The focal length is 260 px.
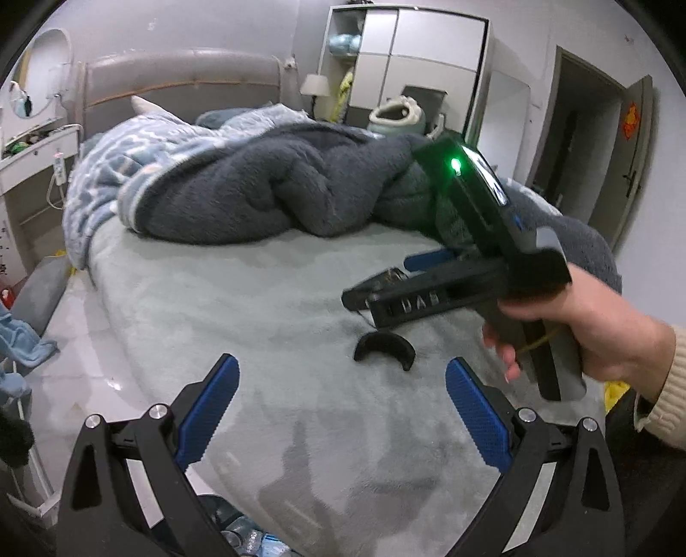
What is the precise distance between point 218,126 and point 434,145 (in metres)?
1.549

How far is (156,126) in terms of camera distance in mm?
610

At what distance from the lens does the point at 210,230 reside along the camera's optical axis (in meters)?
0.306

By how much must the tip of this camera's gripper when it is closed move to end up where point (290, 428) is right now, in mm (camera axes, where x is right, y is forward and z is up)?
(-36, 37, -70)

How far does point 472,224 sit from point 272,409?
186 mm

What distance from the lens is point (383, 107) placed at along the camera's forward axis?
1.676m

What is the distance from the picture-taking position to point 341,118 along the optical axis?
2.222 m

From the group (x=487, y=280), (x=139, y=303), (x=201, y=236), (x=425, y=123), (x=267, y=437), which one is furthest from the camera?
(x=425, y=123)

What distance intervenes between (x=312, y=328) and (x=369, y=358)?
0.059 meters

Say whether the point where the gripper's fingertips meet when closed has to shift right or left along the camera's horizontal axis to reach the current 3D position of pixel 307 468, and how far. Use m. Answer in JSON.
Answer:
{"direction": "left", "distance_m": 0.023}

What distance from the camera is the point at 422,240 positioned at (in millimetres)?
423

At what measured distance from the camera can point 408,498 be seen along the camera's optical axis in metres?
0.130

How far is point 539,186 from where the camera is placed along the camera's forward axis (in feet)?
7.547

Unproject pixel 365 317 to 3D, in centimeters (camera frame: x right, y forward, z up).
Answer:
(2.5, 25.8, -3.4)

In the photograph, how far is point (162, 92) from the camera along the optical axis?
918 millimetres

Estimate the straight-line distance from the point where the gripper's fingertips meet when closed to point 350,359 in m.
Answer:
0.093

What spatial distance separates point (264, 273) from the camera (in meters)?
0.294

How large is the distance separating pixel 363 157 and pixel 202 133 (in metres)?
0.677

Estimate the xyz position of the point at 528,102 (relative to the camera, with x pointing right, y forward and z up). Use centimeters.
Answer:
(170.7, 150.0, 164.9)

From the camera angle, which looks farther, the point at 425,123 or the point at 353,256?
the point at 425,123

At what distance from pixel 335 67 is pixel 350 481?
3.022 m

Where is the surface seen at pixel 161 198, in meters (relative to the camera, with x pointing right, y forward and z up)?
(-0.246, 0.288, 0.117)

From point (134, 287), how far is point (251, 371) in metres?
0.205

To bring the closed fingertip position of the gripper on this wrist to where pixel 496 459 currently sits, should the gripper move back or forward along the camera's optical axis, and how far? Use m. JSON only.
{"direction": "back", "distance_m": 0.071}

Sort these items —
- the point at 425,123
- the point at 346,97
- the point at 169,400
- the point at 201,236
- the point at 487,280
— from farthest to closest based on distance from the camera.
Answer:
the point at 346,97, the point at 425,123, the point at 201,236, the point at 169,400, the point at 487,280

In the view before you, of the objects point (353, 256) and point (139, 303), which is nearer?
point (139, 303)

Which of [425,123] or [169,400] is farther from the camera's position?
[425,123]
